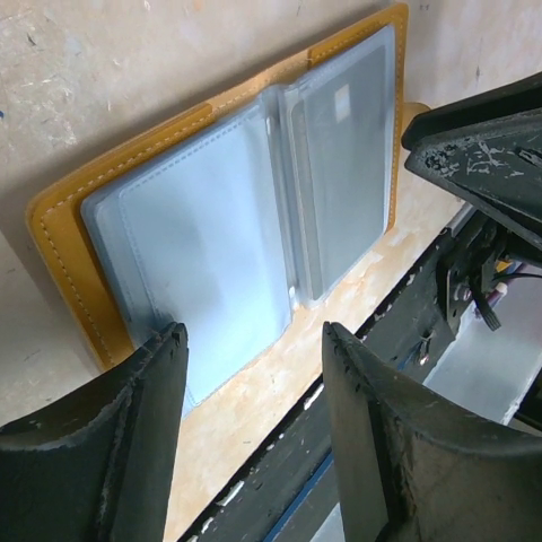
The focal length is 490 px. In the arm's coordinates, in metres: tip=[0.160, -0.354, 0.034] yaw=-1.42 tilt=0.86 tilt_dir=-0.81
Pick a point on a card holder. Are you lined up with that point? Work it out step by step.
Card holder: pixel (235, 226)
Spot straight below the gripper: (212, 312)
Gap right in the picture ≈ 0.009 m
Gap up in the picture ≈ 0.028 m
Picture right, in the arm's axes = (cos(yaw), sin(yaw)) = (cos(-1.42), sin(-1.42)) = (0.150, -0.989)
Picture up, in the arm's axes = (-sin(yaw), cos(yaw)) = (0.989, 0.150)
Move = gap right × picture right + gap up × picture up = 0.009 × (0.150, -0.989) + 0.028 × (0.989, 0.150) = (0.029, -0.005) m
New position = tip + move = (0.160, -0.354) + (0.029, -0.005) = (0.189, -0.359) m
Length of the move = √(0.029² + (-0.005)²) = 0.029 m
Lined up (within 0.02 m)? 0.029 ≥ 0.02, so no
